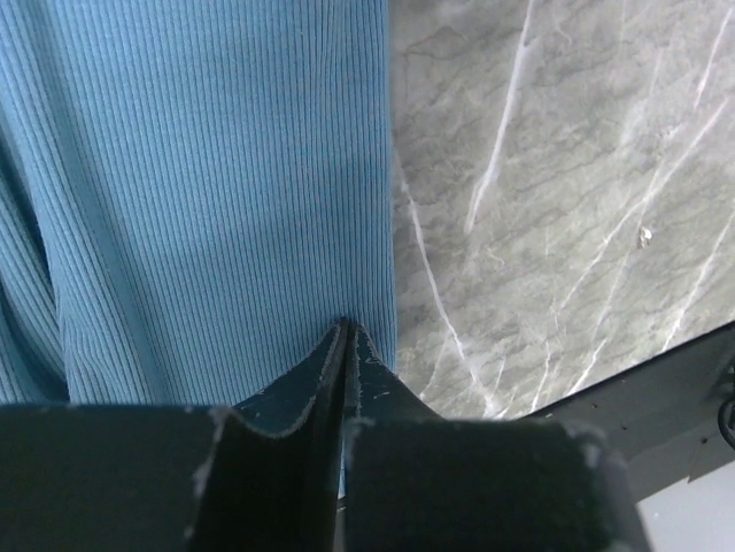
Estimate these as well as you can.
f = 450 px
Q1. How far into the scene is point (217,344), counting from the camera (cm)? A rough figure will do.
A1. ~14 cm

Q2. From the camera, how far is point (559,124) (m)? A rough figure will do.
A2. ~0.14 m

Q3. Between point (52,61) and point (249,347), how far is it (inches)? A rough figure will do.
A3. ~4 in

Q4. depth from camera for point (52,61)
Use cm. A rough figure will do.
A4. ~10 cm

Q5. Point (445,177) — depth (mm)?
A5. ~140 mm

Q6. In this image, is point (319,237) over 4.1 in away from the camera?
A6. yes

